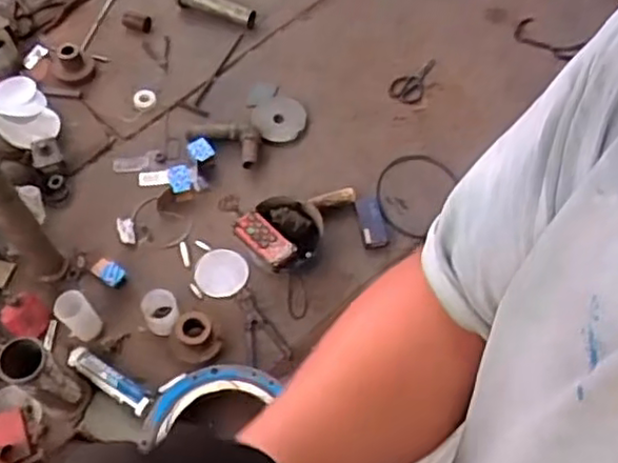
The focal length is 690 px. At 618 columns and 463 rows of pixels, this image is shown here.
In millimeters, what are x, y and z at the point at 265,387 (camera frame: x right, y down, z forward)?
(-100, 364, 1601)

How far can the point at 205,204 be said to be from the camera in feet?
6.628

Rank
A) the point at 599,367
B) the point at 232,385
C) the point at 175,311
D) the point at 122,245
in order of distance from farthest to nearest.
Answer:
1. the point at 122,245
2. the point at 175,311
3. the point at 232,385
4. the point at 599,367

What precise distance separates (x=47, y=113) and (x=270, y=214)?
91.6 centimetres

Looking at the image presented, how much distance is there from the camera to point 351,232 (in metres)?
1.922

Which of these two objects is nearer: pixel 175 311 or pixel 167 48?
pixel 175 311

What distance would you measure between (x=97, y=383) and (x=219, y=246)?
0.506 m

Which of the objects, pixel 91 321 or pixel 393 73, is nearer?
pixel 91 321

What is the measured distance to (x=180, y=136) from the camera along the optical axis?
218.8 cm

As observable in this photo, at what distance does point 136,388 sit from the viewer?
1652 millimetres

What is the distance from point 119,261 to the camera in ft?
6.337

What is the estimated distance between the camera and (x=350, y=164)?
2.073 metres

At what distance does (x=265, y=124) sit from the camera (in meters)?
2.223

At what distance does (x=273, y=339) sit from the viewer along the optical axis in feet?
5.820

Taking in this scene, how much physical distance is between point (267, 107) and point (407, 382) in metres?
1.915

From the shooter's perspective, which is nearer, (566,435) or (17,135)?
(566,435)

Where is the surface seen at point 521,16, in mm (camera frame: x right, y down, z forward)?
(738, -747, 2369)

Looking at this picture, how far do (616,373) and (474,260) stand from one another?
15.5cm

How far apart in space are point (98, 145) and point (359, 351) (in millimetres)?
1926

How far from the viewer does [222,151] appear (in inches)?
83.90

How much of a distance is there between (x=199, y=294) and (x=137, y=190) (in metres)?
0.432

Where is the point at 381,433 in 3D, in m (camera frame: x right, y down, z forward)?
(0.044, 0.122, 0.417)

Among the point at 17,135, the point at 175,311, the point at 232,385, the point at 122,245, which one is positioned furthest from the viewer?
the point at 17,135
